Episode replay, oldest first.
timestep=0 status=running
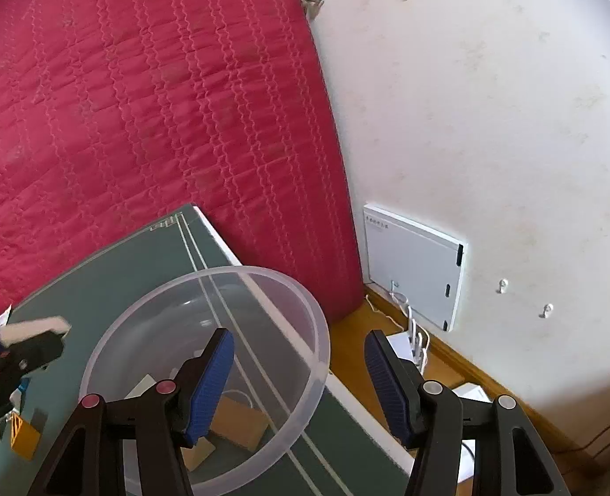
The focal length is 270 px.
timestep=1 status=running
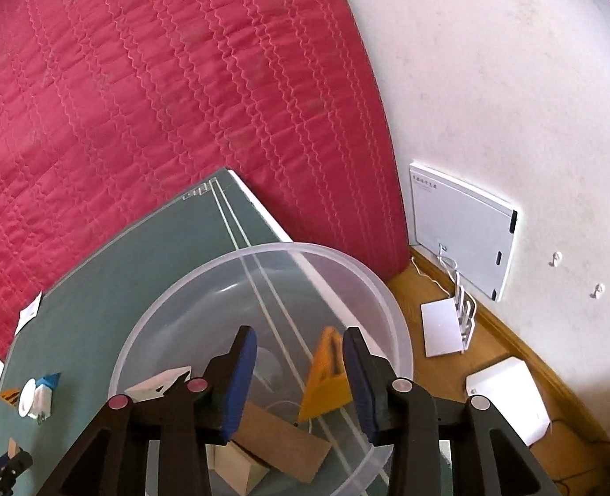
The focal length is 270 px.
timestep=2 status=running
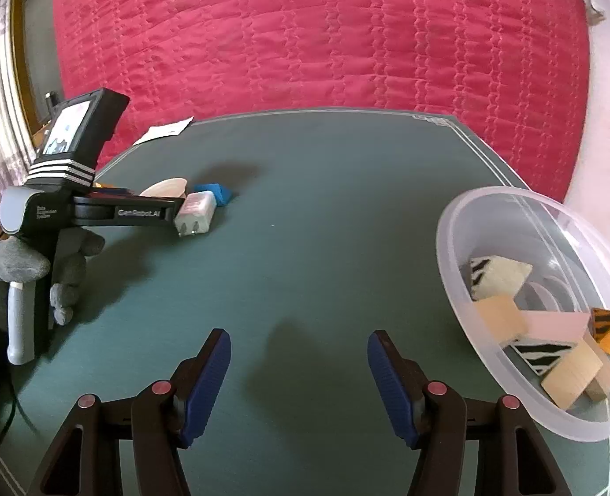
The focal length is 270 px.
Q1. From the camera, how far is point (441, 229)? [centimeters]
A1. 16.4 cm

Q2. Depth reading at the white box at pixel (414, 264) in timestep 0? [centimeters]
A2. 79.8 cm

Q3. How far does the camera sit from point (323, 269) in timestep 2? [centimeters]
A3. 19.0 cm

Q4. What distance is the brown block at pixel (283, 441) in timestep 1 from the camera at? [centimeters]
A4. 11.9 cm

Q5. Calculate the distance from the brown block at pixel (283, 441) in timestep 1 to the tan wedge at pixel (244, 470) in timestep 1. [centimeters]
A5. 2.8 cm

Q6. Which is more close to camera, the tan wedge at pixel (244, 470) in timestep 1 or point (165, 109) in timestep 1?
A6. the tan wedge at pixel (244, 470) in timestep 1

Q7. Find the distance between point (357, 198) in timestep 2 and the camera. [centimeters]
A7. 25.7 cm

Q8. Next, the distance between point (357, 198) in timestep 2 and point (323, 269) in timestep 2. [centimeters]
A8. 9.9 cm

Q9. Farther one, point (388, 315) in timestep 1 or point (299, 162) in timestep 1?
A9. point (299, 162) in timestep 1

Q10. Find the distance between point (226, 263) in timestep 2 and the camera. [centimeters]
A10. 20.3 cm

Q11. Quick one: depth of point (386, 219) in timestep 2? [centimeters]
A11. 23.0 cm

